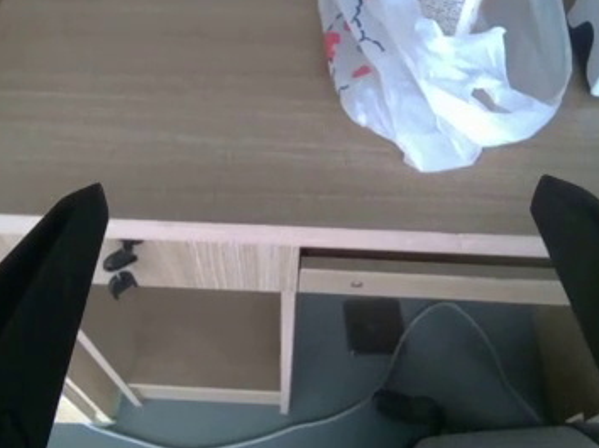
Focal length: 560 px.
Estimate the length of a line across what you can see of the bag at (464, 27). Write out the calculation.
Real size ≈ 20.7 cm
Edges: (325, 49), (564, 13)
Size in pixels = √((564 - 325)² + (49 - 13)²) = 242 px
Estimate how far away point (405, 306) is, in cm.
112.9
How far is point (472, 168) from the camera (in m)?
0.447
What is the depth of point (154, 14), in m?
0.547
